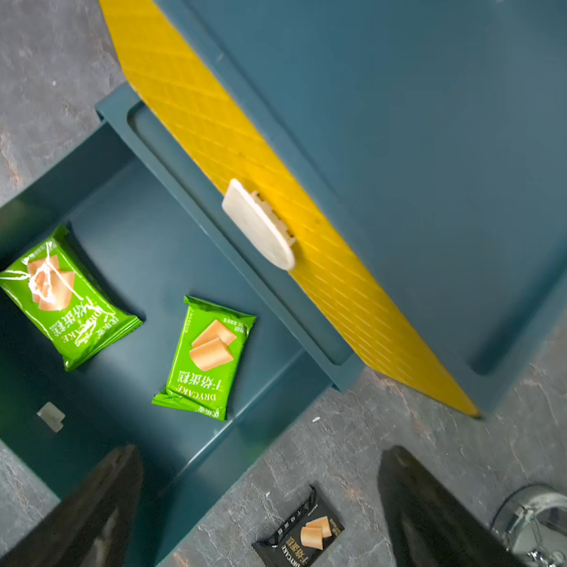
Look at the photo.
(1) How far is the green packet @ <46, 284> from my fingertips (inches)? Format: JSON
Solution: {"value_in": 6.9}
